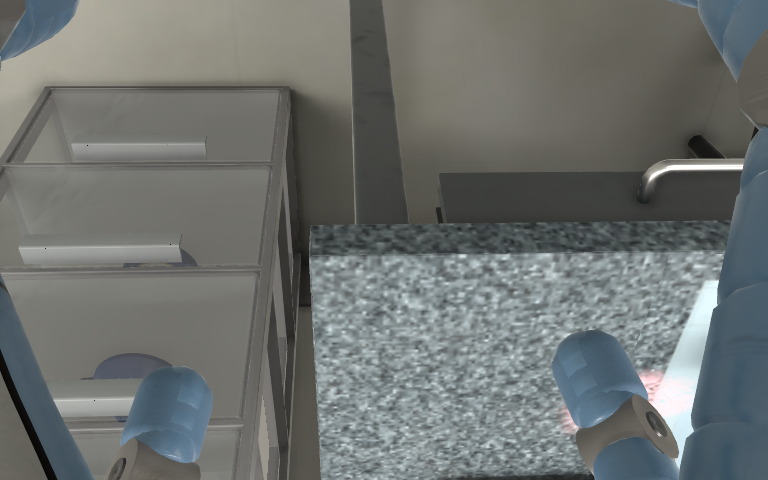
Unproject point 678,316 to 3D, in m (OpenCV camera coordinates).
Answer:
(0.195, 0.051, 0.484)

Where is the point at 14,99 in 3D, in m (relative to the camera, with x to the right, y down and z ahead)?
(-0.598, -0.227, 1.181)

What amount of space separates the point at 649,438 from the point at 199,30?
1.10m

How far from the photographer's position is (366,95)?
685 mm

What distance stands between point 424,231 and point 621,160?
0.96 meters

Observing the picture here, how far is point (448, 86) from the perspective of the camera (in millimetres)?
1204

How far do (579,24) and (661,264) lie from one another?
0.79 meters

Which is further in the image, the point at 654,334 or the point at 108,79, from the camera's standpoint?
the point at 108,79

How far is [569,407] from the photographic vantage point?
0.480ft

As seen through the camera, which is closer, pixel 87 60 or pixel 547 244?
pixel 547 244

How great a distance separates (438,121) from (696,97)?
44.0 cm

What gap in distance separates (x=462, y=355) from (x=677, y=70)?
90.2 cm

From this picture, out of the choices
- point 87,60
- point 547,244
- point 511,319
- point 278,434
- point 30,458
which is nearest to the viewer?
point 30,458

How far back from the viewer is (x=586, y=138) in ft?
4.21

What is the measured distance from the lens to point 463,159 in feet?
4.26

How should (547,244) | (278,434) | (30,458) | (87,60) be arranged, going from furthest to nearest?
(87,60) → (278,434) → (547,244) → (30,458)

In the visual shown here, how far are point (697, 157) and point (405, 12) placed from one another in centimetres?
57.4

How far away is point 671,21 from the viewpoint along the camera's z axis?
3.771 feet

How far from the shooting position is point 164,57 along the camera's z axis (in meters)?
1.15

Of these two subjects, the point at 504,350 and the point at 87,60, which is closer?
the point at 504,350

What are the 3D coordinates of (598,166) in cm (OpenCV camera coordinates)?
(38.9, -13.3, 132.4)

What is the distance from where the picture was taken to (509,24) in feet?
3.74

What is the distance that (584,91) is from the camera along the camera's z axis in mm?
1223
